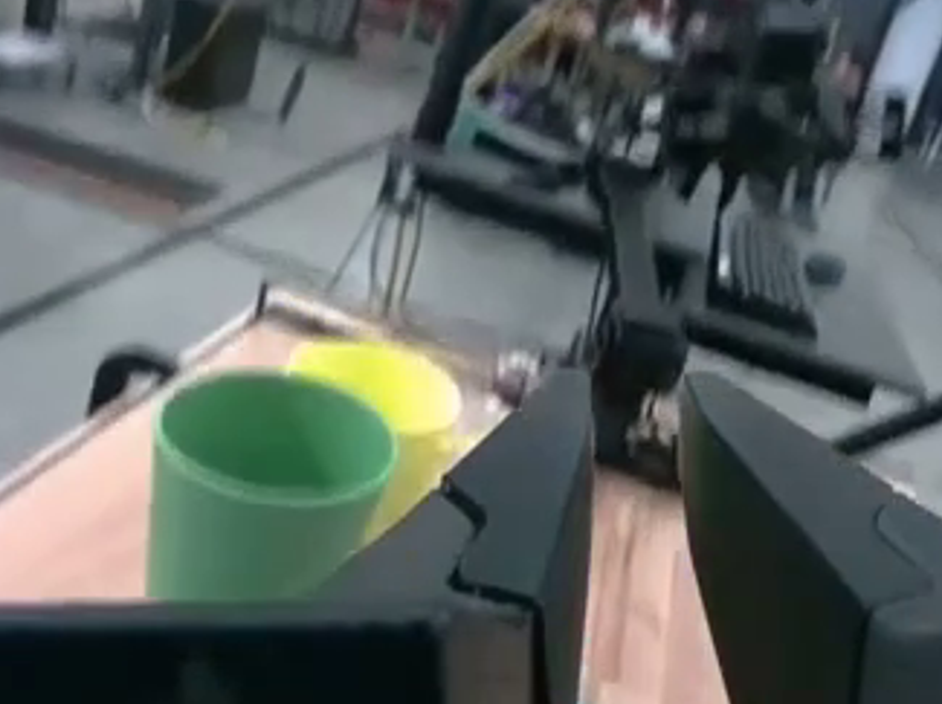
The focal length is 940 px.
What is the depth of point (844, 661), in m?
0.06
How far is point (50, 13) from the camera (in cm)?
388.9
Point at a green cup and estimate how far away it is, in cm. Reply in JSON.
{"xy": [271, 444], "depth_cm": 36.5}
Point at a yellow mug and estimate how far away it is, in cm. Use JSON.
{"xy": [381, 372], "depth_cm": 45.8}
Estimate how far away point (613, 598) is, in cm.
64.3
